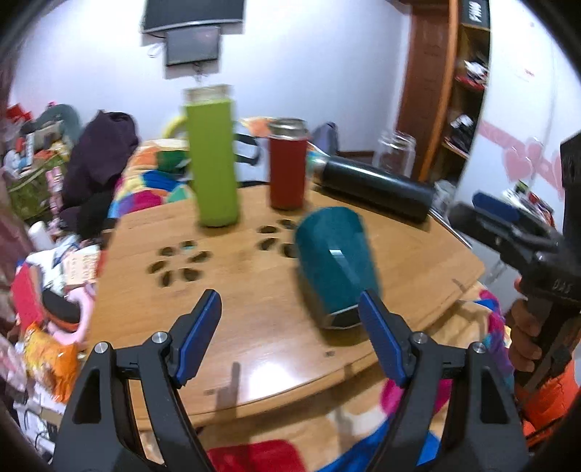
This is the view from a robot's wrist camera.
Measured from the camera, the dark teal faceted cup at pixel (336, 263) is 16 centimetres away.
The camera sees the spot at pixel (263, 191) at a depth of 37 centimetres.
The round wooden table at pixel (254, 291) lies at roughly 21 centimetres from the camera.
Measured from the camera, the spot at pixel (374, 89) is 184 centimetres away.
